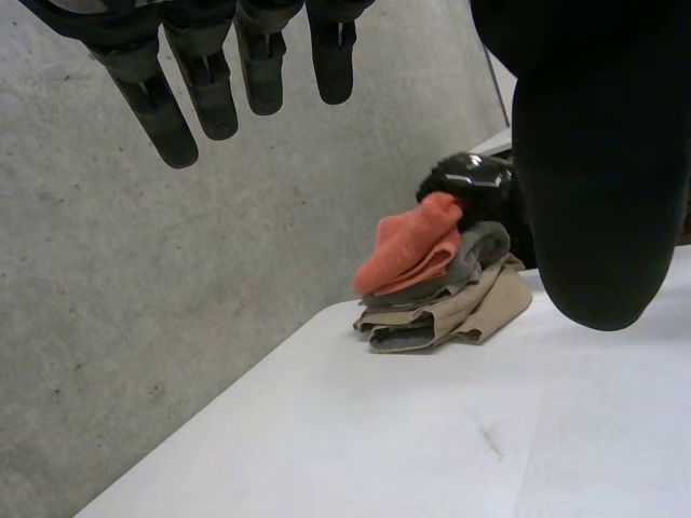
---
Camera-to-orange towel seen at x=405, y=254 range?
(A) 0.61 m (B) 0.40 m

A

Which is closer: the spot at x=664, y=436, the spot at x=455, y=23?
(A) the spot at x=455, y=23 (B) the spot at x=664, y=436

B

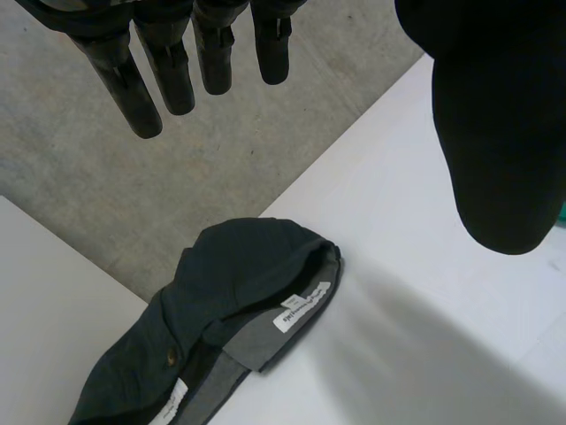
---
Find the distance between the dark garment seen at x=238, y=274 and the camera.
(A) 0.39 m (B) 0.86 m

A

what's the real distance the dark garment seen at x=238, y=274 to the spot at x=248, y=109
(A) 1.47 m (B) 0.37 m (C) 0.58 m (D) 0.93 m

B

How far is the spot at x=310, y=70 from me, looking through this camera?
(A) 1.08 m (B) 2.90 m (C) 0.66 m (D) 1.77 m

C

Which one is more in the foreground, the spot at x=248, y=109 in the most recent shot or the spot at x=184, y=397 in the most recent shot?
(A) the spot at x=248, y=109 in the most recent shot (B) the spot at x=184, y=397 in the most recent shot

B

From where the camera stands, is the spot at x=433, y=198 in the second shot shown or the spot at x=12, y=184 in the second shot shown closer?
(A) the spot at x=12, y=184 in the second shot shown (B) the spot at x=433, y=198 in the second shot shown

B

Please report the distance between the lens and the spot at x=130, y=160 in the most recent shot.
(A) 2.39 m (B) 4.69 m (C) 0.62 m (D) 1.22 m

C

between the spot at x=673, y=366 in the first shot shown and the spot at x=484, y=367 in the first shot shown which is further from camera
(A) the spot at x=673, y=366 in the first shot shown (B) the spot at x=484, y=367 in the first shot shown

B

